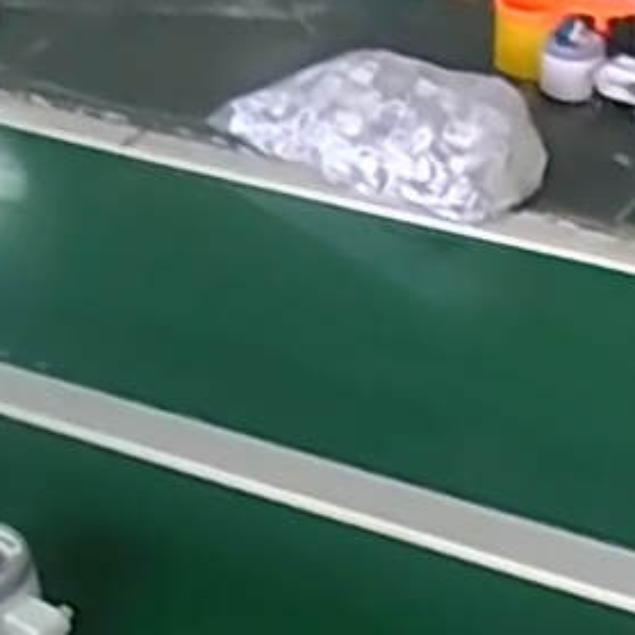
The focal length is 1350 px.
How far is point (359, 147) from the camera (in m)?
1.120
